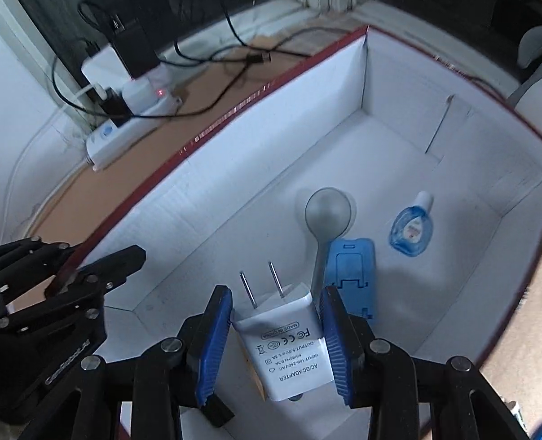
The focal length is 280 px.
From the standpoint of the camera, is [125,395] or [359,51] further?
[359,51]

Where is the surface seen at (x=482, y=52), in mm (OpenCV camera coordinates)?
(308, -247, 260)

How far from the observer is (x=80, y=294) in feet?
0.392

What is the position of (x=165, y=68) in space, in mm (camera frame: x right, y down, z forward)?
(-129, -184, 284)

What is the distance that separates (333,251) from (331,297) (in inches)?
4.16

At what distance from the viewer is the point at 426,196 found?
208 mm

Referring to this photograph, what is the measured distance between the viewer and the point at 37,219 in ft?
0.946

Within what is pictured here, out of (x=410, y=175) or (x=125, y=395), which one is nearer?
(x=125, y=395)

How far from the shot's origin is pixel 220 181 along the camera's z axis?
19.3cm

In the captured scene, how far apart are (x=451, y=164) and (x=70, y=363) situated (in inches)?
12.26

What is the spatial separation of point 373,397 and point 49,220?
0.400 meters

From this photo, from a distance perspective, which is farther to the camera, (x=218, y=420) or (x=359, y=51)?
(x=359, y=51)

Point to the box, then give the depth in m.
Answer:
[229,197], 0.217 m

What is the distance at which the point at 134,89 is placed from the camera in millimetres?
264

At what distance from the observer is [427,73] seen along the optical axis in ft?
0.549

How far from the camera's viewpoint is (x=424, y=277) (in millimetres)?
193

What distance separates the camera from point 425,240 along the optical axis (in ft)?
0.627

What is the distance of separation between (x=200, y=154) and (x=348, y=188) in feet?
0.435
